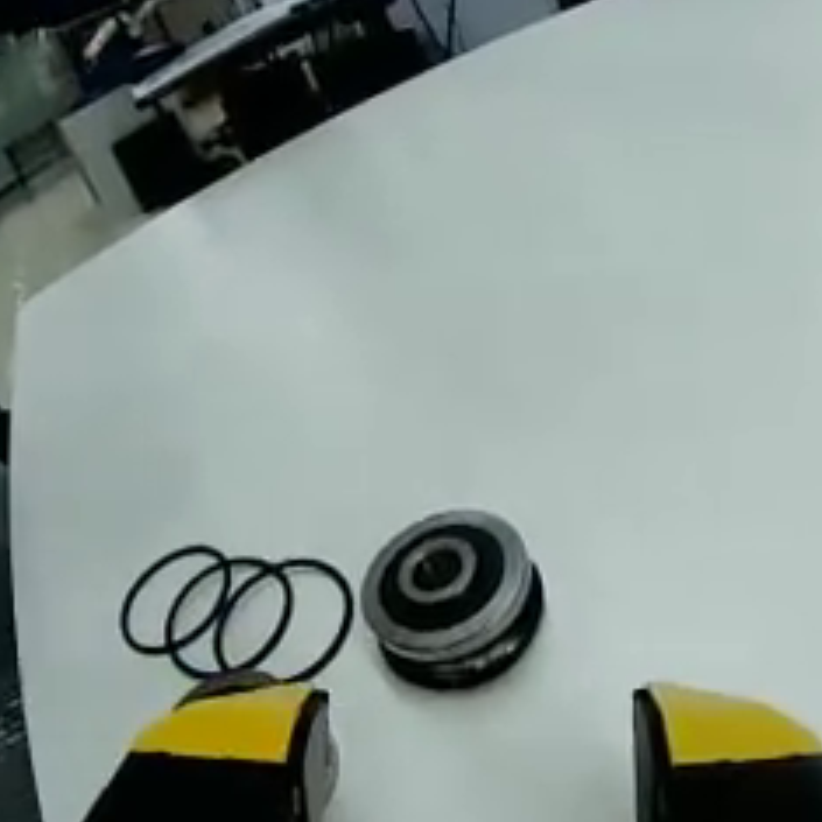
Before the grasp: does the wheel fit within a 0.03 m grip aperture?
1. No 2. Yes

1

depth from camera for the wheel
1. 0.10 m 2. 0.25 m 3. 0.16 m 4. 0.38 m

3

